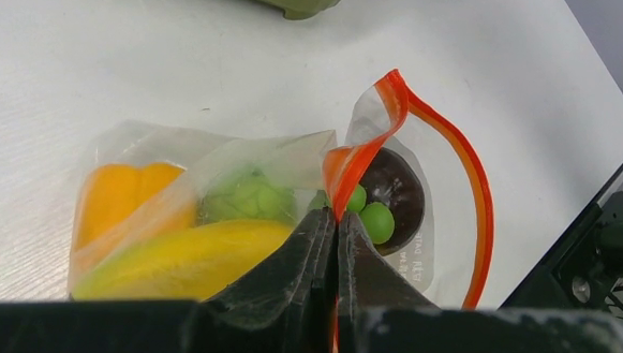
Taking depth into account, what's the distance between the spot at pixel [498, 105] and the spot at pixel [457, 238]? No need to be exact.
It comes to 19 centimetres.
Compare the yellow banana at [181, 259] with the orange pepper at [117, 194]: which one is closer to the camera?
The yellow banana, it seems.
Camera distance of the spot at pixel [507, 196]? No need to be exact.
It's 51 centimetres away.
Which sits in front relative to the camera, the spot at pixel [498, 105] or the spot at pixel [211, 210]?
The spot at pixel [211, 210] is closest.
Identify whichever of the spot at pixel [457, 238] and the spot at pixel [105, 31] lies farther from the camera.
The spot at pixel [457, 238] is the more distant one.
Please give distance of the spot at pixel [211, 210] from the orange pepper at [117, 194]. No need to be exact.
The distance is about 5 centimetres.
